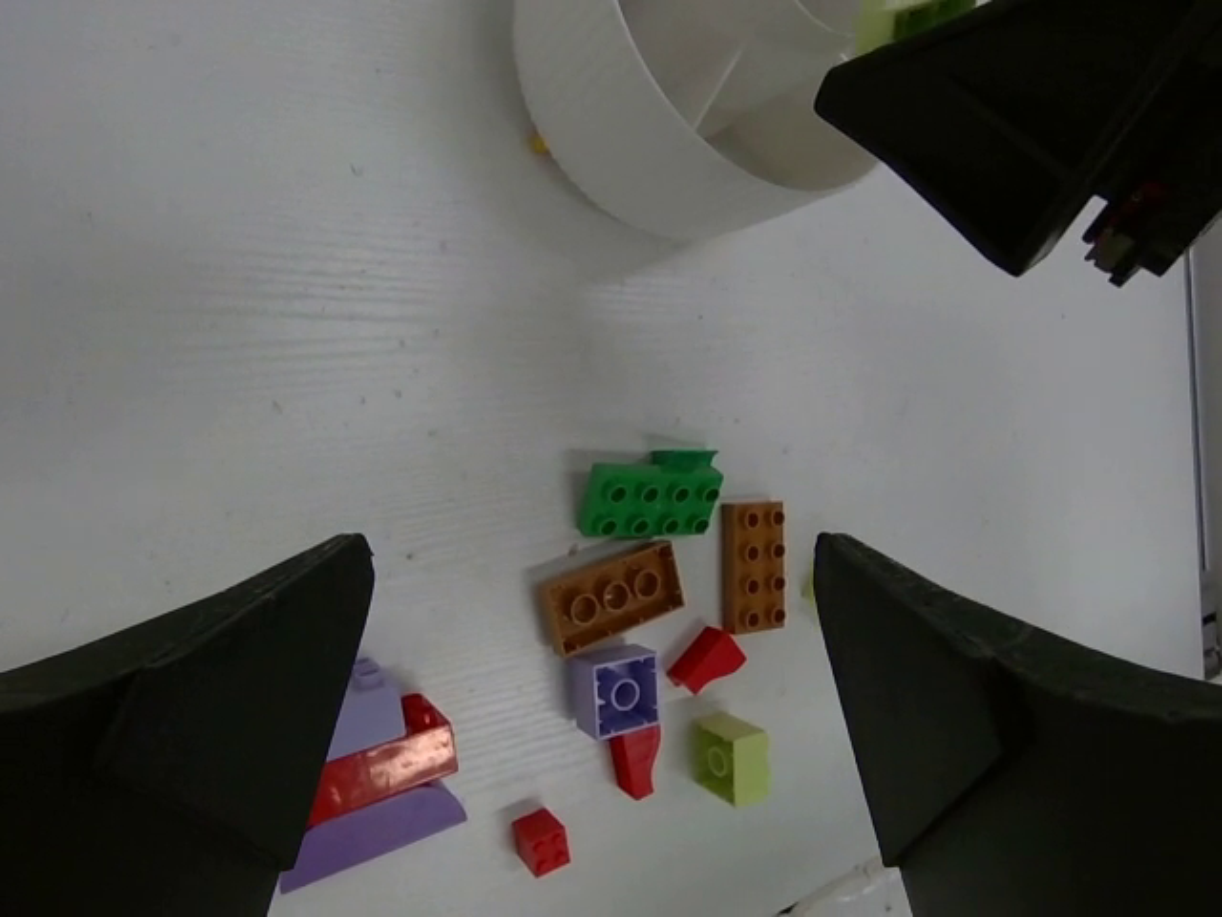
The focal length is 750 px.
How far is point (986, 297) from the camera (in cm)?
46.8
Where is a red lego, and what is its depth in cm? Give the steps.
Location: (541, 839)
Edge pixels: (529, 816), (554, 867)
Apparent size = √((554 − 529)² + (867 − 816)²) = 57 px
Real size ≈ 2.2 cm
Distance from the camera = focal length × real size / apparent size = 750 × 2.2 / 57 = 28.9 cm
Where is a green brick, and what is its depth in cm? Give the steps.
Location: (728, 746)
Edge pixels: (731, 715), (731, 803)
Apparent size = 803 − 715 = 88 px
Real size ≈ 3.9 cm
Distance from the camera = focal length × real size / apparent size = 750 × 3.9 / 88 = 33.2 cm
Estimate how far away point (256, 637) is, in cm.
10.5
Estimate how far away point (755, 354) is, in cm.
37.5
